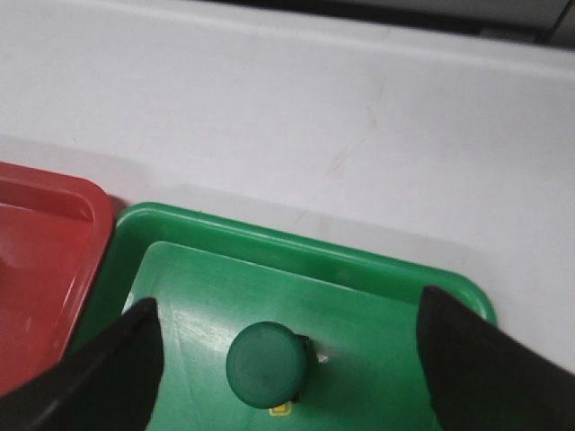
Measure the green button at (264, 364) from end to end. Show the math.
Actual span ≈ 3.9 cm
Edges: (229, 347), (302, 383)
Apparent span = √((302 - 229)² + (383 - 347)²) = 81 px
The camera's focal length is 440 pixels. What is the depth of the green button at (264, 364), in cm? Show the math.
Depth = focal length × actual span / apparent span = 440 × 3.9 / 81 = 21.2 cm
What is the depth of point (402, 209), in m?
0.31
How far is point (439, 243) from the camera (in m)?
0.30
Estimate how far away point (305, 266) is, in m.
0.29
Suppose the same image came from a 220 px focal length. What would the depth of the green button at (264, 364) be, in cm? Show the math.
Depth = focal length × actual span / apparent span = 220 × 3.9 / 81 = 10.6 cm
